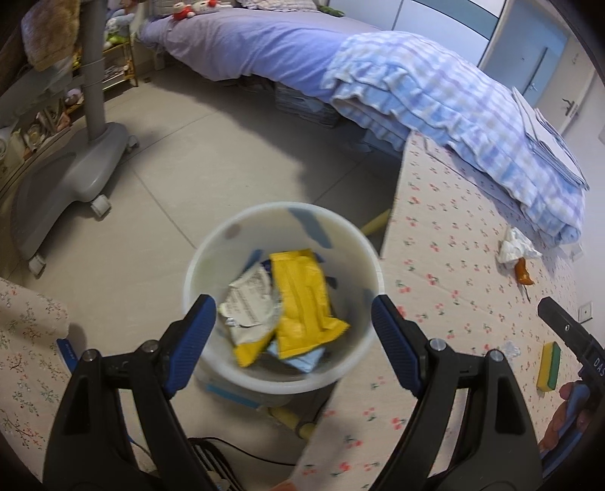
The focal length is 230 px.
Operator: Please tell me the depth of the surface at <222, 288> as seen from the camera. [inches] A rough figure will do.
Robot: Around 11 in
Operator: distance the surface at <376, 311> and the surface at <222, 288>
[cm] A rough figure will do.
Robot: Around 21 cm
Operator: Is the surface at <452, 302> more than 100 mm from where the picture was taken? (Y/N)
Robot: Y
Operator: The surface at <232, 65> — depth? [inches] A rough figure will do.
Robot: Around 26 in
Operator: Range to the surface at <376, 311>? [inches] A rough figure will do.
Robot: Around 4 in
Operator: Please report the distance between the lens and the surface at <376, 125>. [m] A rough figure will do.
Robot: Around 0.50 m
